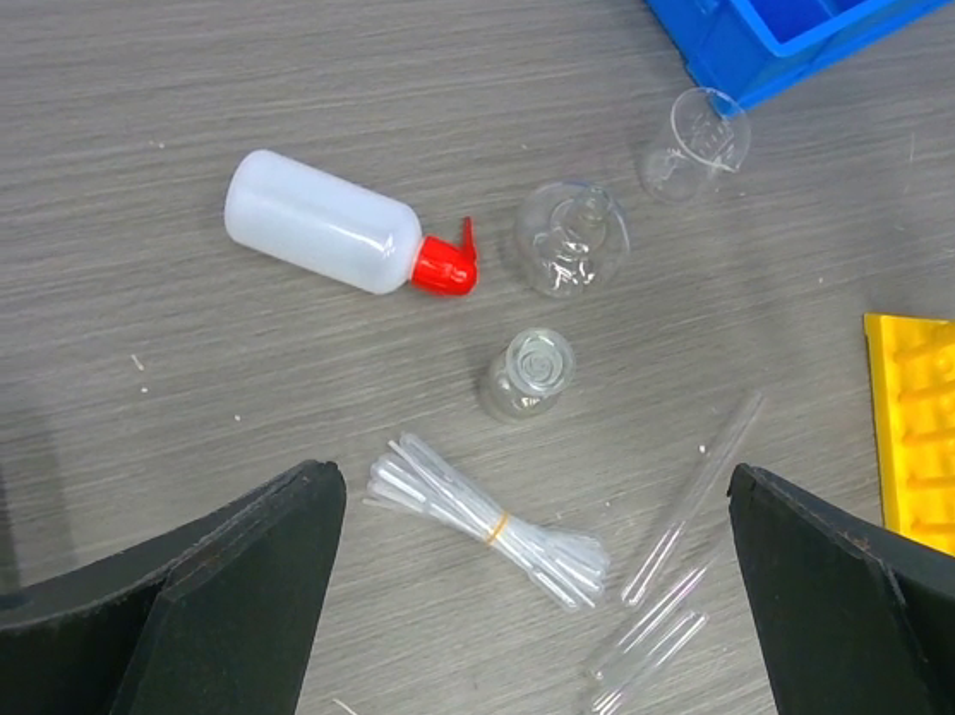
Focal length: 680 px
Prompt: Quick check: is the yellow holed rack at (931, 480) more than 90 centimeters away from the fingertips on the gripper, as the crow flies? Yes or no?
Response: no

Prompt: If I jog the gripper right, will it be heading away from the white plastic squeeze bottle? Yes or no?
Response: yes

Prompt: On the screen, to get to the white plastic squeeze bottle, which vertical direction does the yellow holed rack at (931, 480) need to take?
Response: up

Prompt: Looking at this image, if the gripper moves 11 centimeters forward, will the fingertips travel beyond the white plastic squeeze bottle? Yes or no?
Response: no

